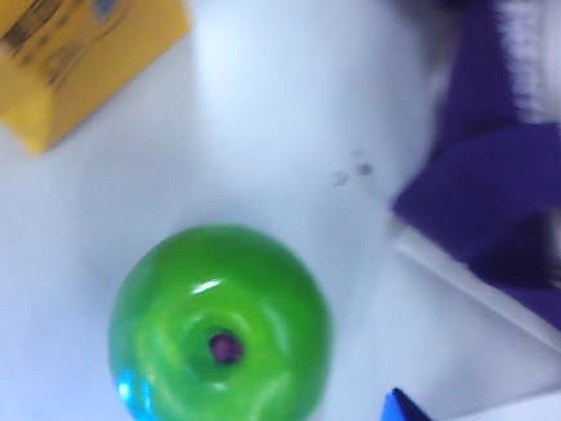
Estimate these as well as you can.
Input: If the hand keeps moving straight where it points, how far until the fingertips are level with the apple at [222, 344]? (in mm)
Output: 66 mm.
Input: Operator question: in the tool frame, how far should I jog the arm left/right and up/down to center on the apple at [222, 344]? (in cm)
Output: 1.0 cm right; 6.0 cm down.
